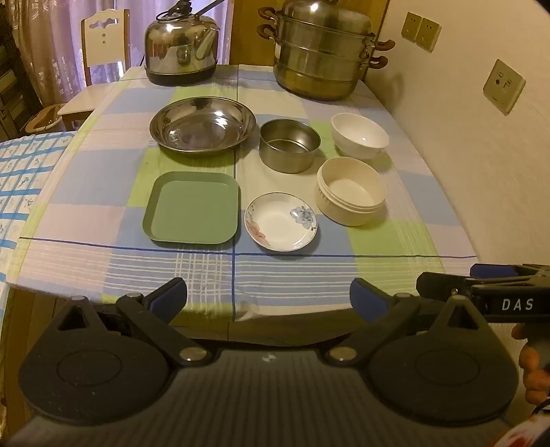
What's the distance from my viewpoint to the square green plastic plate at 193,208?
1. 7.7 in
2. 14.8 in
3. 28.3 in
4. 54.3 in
2.
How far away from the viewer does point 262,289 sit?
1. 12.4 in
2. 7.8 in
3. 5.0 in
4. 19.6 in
1.
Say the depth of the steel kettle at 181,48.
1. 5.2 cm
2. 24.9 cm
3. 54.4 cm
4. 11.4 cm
3.
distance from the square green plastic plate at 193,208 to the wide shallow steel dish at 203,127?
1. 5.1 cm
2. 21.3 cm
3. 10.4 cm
2.
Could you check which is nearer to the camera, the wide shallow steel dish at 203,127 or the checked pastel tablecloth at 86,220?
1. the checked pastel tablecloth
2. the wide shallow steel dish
1.
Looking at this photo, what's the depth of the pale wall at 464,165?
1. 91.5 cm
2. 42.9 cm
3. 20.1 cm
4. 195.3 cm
2.
